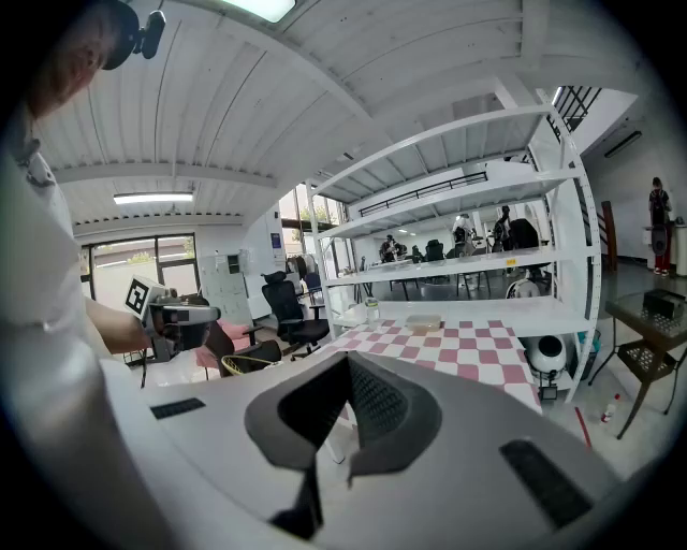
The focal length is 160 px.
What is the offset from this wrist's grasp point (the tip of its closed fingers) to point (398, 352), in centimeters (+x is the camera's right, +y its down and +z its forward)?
(21.6, 26.2, 48.8)

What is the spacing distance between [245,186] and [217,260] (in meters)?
1.733

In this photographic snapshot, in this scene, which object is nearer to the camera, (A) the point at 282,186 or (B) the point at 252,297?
(A) the point at 282,186

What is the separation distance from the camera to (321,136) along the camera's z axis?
5.952 ft

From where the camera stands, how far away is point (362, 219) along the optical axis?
3.767 ft

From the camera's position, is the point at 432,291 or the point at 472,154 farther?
the point at 432,291

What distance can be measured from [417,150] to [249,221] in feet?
13.603

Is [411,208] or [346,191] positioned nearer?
[411,208]

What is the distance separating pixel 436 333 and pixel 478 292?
8.632 feet

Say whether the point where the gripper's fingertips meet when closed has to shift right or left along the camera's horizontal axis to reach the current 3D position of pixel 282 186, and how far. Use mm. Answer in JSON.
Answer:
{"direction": "left", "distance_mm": 1163}

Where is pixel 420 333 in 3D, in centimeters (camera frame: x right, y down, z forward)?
(34.7, 28.1, 70.3)

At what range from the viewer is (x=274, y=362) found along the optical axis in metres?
1.271

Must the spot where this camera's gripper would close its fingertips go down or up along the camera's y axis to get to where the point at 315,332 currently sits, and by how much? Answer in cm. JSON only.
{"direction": "down", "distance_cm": 58.1}

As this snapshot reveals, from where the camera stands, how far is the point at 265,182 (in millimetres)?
2467

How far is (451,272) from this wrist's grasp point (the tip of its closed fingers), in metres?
0.965

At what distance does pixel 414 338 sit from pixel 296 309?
164.0cm

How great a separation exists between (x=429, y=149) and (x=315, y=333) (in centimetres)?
194.2

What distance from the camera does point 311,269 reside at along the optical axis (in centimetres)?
524.9

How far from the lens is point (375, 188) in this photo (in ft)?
5.171

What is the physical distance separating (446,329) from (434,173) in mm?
1400

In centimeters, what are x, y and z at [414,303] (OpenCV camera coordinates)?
(68.0, 29.4, 153.2)

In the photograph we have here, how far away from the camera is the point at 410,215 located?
1.241m

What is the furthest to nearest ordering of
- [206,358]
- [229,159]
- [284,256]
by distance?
[284,256], [229,159], [206,358]

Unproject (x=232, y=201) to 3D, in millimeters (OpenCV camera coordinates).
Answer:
(-2490, -1584, 2954)

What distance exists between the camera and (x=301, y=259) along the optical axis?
492.4 cm

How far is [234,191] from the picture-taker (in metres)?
2.613

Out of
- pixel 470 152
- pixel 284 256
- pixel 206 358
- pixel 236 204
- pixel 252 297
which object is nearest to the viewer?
pixel 470 152
